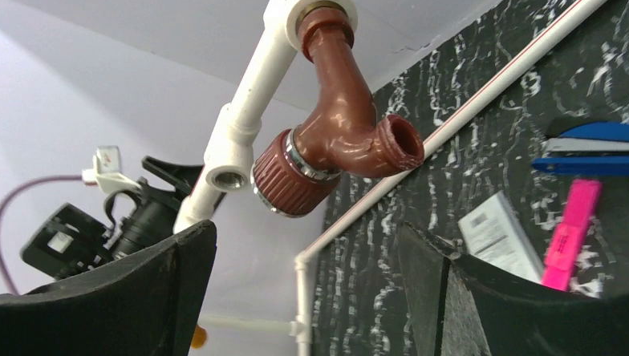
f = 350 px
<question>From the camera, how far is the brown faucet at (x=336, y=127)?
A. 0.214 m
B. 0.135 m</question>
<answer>B</answer>
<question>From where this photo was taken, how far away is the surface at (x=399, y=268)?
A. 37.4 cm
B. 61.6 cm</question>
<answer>B</answer>
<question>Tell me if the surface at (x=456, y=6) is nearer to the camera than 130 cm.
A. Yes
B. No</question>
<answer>A</answer>
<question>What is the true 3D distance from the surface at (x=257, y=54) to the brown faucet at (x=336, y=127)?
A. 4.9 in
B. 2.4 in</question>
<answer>A</answer>
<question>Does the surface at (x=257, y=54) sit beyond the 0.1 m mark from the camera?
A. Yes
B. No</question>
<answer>A</answer>
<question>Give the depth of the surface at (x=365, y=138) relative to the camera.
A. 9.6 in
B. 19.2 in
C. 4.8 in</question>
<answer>C</answer>
